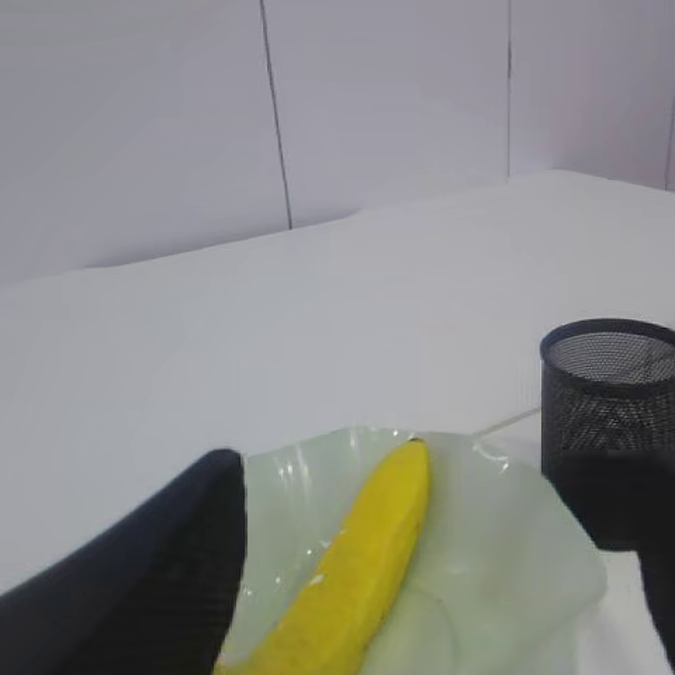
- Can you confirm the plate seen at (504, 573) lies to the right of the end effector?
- Yes
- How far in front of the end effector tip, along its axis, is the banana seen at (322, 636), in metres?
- 0.124 m
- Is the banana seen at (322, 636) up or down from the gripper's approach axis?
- Down
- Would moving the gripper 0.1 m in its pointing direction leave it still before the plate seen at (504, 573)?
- Yes
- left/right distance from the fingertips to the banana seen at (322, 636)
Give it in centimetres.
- Left: 4.8 cm
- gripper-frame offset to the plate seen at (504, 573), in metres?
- Right: 0.034 m, down: 0.175 m, forward: 0.179 m
